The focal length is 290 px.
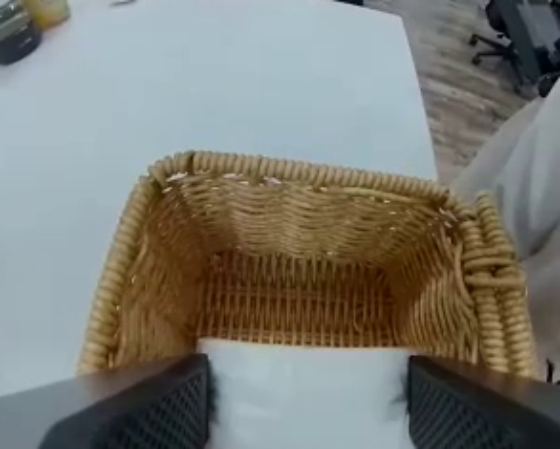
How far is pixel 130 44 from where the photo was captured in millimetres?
291

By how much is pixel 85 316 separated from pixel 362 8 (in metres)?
0.499

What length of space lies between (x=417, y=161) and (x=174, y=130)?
0.210 m

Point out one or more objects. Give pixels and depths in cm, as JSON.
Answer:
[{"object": "open wicker box", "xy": [272, 169], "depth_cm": 10.8}]

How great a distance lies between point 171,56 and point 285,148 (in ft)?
0.590

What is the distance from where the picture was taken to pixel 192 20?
0.319m

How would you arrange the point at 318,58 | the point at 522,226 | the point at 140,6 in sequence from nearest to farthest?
the point at 522,226 → the point at 318,58 → the point at 140,6

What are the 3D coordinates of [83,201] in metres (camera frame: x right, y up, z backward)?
(-0.148, 0.017, -0.198)

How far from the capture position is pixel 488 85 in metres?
1.646

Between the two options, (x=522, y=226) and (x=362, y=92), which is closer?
(x=522, y=226)

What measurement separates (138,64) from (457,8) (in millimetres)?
3569

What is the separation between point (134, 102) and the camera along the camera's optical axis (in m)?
0.247

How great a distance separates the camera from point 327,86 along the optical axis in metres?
0.269

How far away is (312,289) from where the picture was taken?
0.164 m

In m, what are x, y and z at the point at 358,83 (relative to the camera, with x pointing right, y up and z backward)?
(0.080, 0.149, -0.276)

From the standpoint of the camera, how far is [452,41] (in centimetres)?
188.1

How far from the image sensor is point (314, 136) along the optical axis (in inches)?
9.31

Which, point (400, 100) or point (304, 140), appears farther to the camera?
point (400, 100)
